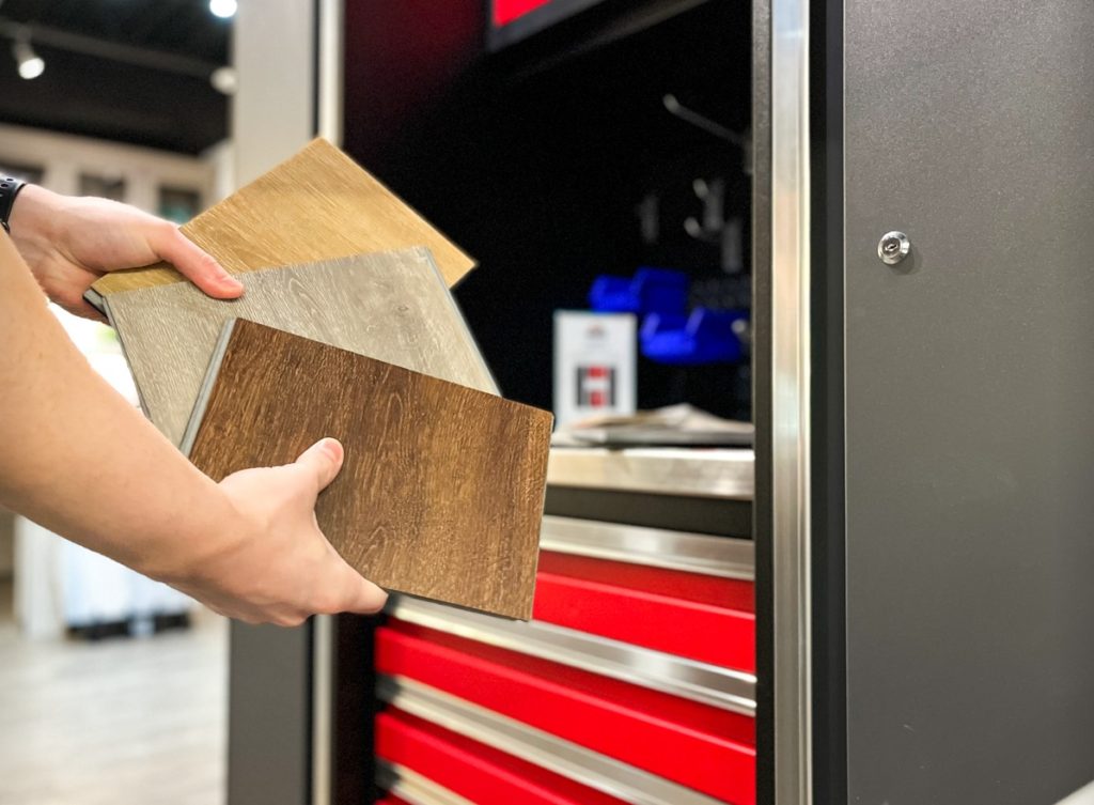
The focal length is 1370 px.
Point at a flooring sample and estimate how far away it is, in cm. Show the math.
Pixel: (301, 225)
Opposite edges: (91, 287), (409, 209)
Span in the image = sqrt((409 - 91)**2 + (287 - 209)**2) = 327 px
Actual span ~ 19.3 cm
Depth = focal length * actual span / span in the image = 1370 * 19.3 / 327 = 80.9 cm
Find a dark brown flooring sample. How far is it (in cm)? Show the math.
Pixel: (397, 463)
Opposite edges: (214, 361), (535, 548)
Span in the image = sqrt((535 - 214)**2 + (548 - 361)**2) = 371 px
Actual span ~ 19.9 cm
Depth = focal length * actual span / span in the image = 1370 * 19.9 / 371 = 73.5 cm
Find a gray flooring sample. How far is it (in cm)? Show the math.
Pixel: (303, 308)
Opposite edges: (123, 341), (457, 308)
Span in the image = sqrt((457 - 123)**2 + (341 - 308)**2) = 336 px
Actual span ~ 18.8 cm
Depth = focal length * actual span / span in the image = 1370 * 18.8 / 336 = 76.7 cm
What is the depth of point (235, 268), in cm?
77.3
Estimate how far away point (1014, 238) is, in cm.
82.5
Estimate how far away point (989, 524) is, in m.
0.827
